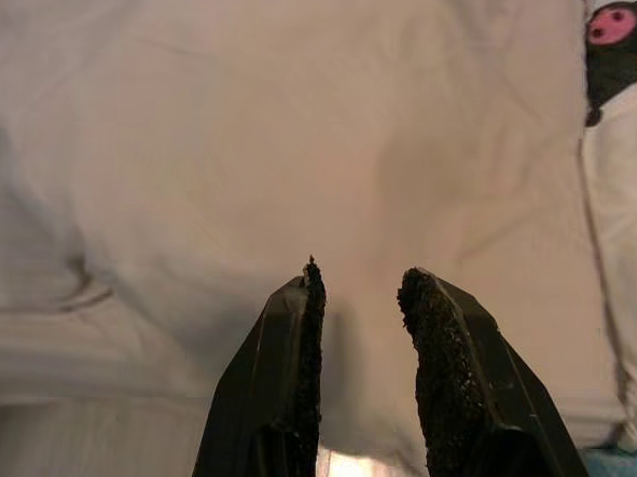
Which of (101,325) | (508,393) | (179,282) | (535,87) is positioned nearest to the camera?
(508,393)

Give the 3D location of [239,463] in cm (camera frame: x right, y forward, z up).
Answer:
(-1.1, 6.2, -3.2)

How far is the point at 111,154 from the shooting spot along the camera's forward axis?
0.22m

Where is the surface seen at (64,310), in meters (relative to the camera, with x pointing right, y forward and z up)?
(-0.189, 0.326, -0.054)

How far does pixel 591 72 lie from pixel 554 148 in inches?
3.80

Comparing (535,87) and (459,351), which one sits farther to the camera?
(535,87)

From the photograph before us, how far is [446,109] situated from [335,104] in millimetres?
81

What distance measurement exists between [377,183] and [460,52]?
0.428 ft

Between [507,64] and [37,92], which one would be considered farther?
[507,64]

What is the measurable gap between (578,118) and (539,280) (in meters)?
0.17

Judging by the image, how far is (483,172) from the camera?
0.39 meters

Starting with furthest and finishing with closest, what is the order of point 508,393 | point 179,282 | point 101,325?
point 101,325
point 179,282
point 508,393

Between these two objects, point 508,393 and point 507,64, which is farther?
point 507,64

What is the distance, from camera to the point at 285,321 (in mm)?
86

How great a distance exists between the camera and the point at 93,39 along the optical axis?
0.25 meters

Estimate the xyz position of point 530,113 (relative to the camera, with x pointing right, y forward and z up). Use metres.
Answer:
(0.205, 0.415, 0.120)

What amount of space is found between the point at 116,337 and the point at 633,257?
40.5 centimetres

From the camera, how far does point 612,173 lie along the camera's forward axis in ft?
1.24

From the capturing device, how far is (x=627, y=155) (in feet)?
1.24

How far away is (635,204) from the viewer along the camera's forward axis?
359 millimetres

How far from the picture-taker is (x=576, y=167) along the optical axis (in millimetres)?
397

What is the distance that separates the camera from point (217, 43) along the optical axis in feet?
0.77

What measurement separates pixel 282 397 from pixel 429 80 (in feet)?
0.79
